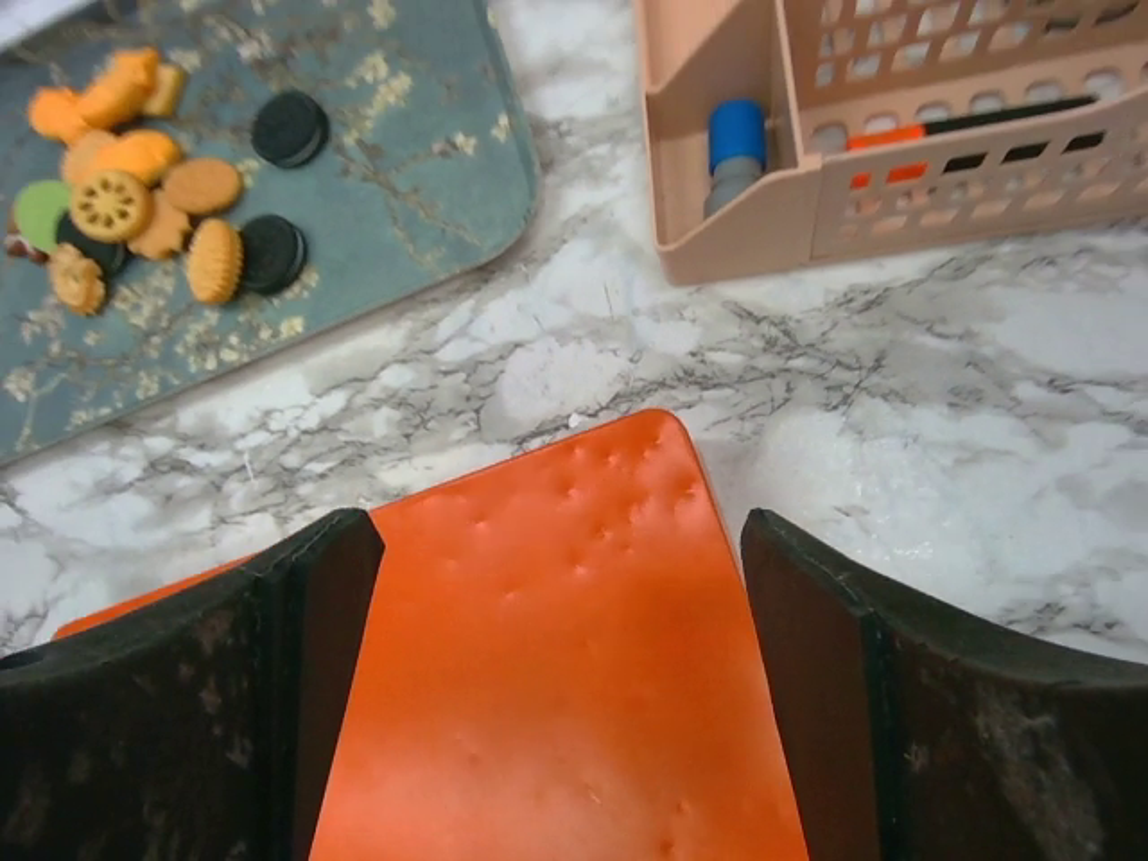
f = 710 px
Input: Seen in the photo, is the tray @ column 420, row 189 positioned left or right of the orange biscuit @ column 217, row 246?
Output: right
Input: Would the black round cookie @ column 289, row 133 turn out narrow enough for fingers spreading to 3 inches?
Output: yes
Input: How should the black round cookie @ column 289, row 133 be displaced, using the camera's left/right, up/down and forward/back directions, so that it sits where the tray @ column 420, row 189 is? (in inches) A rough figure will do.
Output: 3 inches to the right / 2 inches down / 1 inch back
